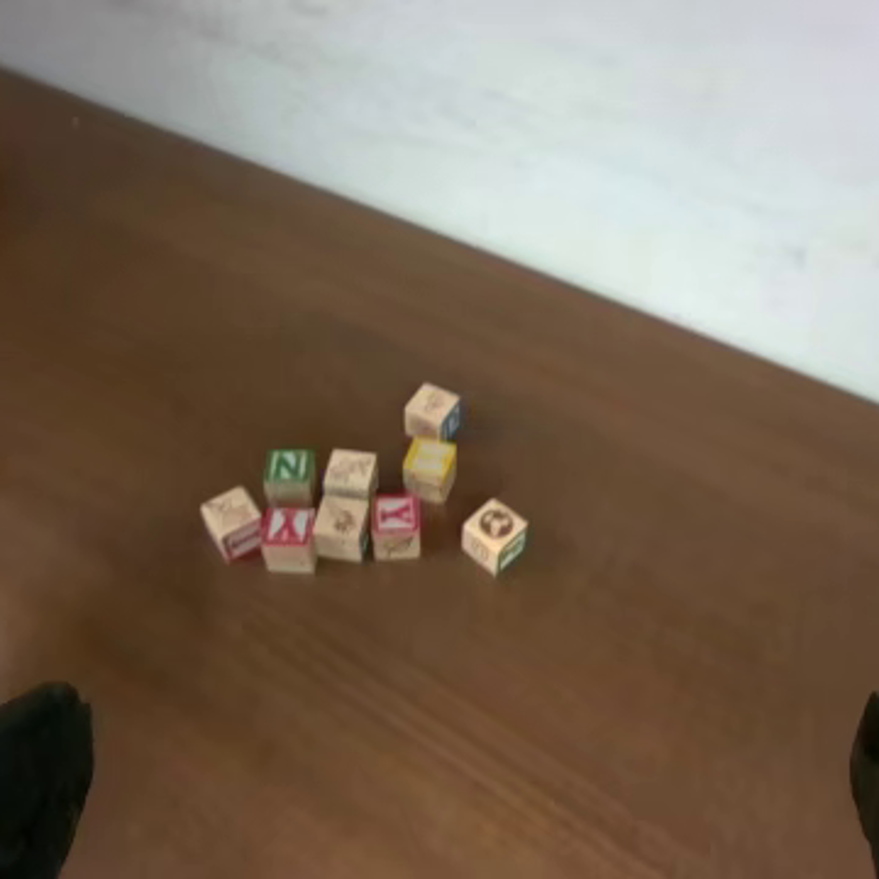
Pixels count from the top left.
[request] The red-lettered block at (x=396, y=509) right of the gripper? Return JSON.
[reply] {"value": false}
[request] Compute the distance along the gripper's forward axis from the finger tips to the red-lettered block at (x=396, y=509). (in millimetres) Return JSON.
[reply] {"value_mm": 379}
